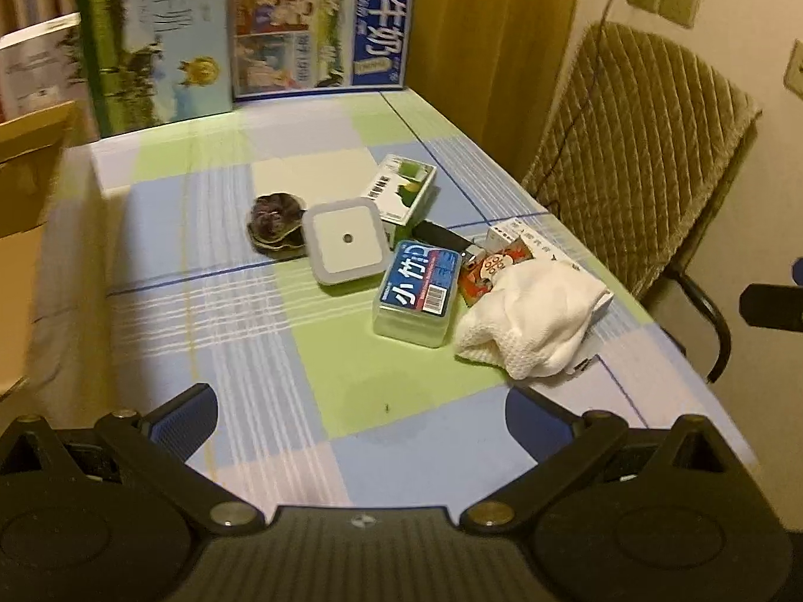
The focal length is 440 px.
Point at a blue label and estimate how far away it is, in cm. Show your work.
Location: (421, 280)
Edges: (389, 270), (455, 286)
Apparent size = √((455 - 389)² + (286 - 270)²) = 68 px
True size ≈ 5.1 cm
Depth = focal length · true size / apparent size = 440 · 5.1 / 68 = 33.0 cm
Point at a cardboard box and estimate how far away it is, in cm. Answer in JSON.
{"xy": [5, 320], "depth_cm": 29.5}
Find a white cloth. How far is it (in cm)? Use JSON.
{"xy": [529, 325], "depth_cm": 27.1}
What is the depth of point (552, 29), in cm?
81.5
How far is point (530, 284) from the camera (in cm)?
29.3
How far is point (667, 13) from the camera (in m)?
0.58
